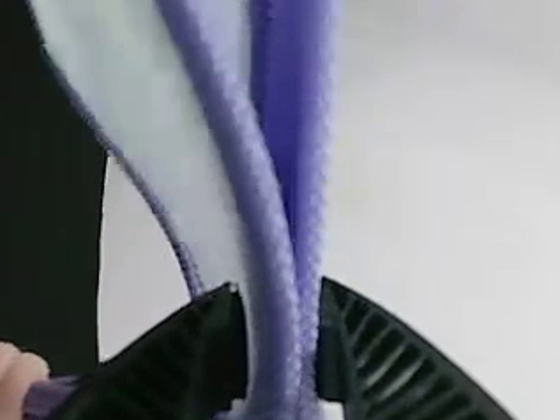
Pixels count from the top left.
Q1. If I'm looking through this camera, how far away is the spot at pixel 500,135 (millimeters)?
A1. 1102

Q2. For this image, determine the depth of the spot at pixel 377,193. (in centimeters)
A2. 104.4

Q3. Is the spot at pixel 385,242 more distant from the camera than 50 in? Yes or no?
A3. no

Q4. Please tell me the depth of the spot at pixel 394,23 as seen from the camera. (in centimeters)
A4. 126.0

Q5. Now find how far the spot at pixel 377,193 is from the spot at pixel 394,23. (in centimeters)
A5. 35.4

